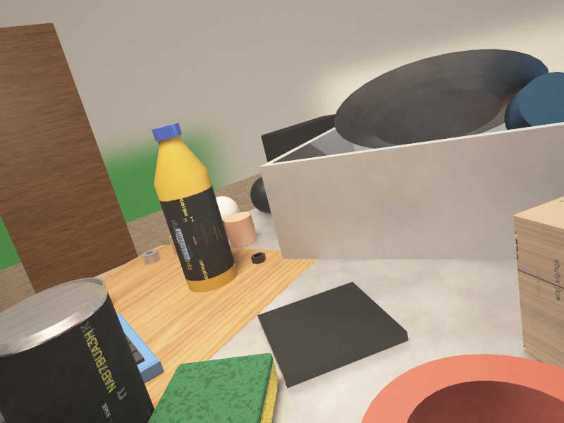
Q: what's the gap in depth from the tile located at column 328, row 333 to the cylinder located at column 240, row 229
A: Close to 0.253 m.
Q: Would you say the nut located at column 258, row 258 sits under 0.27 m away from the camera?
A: Nope.
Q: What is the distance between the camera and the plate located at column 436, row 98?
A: That's 0.452 m.
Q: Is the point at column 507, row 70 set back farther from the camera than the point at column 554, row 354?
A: Yep.
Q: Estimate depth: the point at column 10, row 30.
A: Its depth is about 1.863 m.
